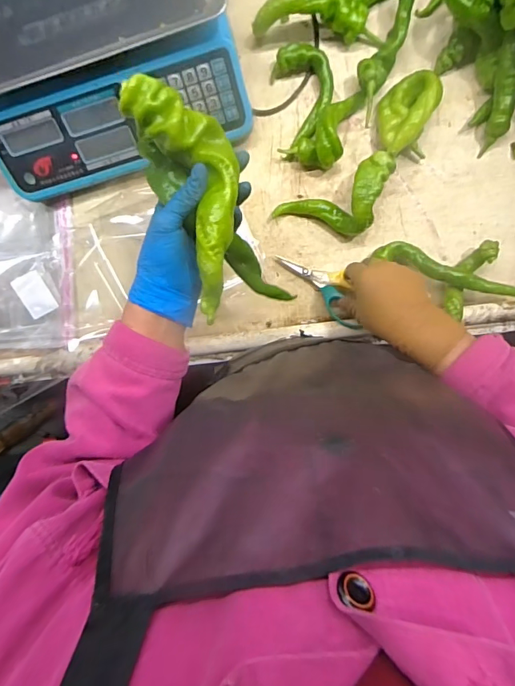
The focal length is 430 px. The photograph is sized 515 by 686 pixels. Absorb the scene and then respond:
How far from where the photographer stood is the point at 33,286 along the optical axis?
1.970 ft

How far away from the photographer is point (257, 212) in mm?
596

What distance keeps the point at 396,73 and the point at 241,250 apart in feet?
1.181

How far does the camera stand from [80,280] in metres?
0.625

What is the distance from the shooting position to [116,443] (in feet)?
1.296

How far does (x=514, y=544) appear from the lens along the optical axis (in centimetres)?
22.6

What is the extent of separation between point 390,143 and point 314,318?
239 millimetres

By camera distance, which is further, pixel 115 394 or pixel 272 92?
pixel 272 92

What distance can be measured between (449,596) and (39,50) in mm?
646

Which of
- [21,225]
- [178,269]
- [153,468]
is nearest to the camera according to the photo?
[153,468]

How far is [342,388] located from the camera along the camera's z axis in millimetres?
344

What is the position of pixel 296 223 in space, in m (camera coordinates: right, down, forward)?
(0.054, -0.164, 0.593)

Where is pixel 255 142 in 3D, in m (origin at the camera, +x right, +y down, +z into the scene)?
(-0.003, -0.271, 0.587)

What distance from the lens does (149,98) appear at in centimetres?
34.5

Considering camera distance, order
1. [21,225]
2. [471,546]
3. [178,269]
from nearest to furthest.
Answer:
[471,546]
[178,269]
[21,225]

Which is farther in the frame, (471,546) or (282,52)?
(282,52)

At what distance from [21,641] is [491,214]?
0.646 metres

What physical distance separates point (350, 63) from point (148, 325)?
45.5 centimetres

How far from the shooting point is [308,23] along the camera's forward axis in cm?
56.9

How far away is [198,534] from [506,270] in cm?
53.7

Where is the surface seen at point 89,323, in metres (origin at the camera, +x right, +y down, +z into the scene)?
(-0.242, -0.028, 0.626)

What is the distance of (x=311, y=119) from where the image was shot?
0.568m
